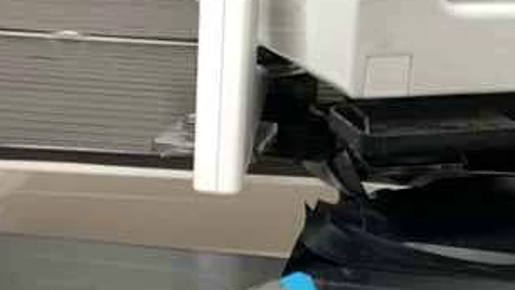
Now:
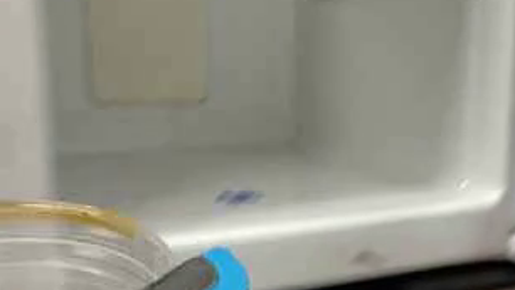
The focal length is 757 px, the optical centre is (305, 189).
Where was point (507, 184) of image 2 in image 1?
out of view
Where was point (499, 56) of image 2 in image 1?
out of view
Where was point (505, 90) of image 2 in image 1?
out of view
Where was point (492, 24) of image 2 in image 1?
out of view
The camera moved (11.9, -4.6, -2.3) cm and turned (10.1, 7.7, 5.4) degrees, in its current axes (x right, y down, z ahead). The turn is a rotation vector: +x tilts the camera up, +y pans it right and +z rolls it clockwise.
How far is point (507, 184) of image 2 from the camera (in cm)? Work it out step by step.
Match in image 1: out of view, so can't triangulate
Depth by eye ≈ 45.0 cm
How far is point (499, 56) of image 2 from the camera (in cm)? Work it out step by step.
Match in image 1: out of view, so can't triangulate
Depth by eye ≈ 44.9 cm
